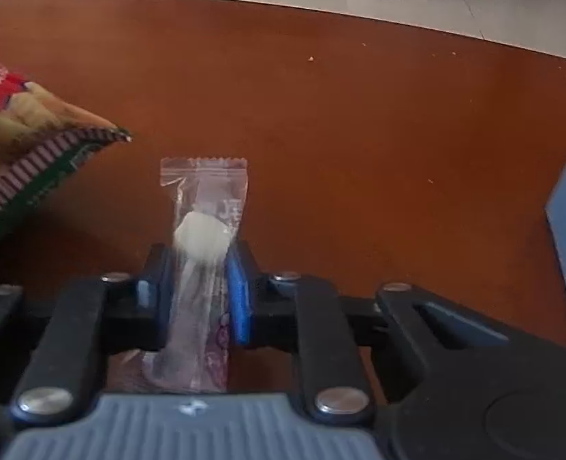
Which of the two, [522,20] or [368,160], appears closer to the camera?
[368,160]

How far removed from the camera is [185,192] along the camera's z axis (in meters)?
0.152

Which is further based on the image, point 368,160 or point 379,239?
point 368,160

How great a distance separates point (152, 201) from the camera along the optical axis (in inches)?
7.62

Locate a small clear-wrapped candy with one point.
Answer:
(203, 238)

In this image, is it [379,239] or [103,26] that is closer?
[379,239]

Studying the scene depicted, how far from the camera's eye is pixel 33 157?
0.143 meters

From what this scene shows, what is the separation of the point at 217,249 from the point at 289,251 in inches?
2.35

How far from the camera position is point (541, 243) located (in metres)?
0.195

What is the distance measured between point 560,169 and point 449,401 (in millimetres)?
205

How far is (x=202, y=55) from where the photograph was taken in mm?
267

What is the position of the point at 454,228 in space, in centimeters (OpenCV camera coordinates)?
(7.0, 0.2, 19.7)

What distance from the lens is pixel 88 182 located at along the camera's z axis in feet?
0.642

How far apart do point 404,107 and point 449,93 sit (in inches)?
1.37

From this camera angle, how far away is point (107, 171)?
0.202 metres

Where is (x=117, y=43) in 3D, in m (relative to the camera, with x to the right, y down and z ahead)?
(-0.097, -0.109, 0.271)

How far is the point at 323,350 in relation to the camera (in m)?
0.073

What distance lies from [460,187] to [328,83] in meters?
0.092
